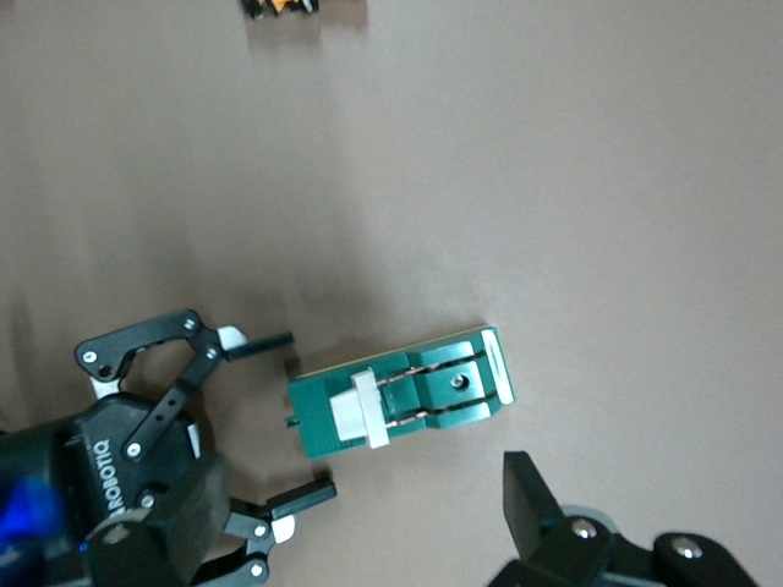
Input: Whats the length of the load switch
(A) 12.5 centimeters
(B) 3.6 centimeters
(C) 5.5 centimeters
(D) 8.3 centimeters
Output: (A)
Input: How far is the load switch from me, looking through this camera?
(A) 15.4 centimeters
(B) 25.4 centimeters
(C) 5.7 centimeters
(D) 9.4 centimeters
Output: (B)
Input: Is the load switch's width bigger than 2 centimeters?
(A) No
(B) Yes
Output: (B)
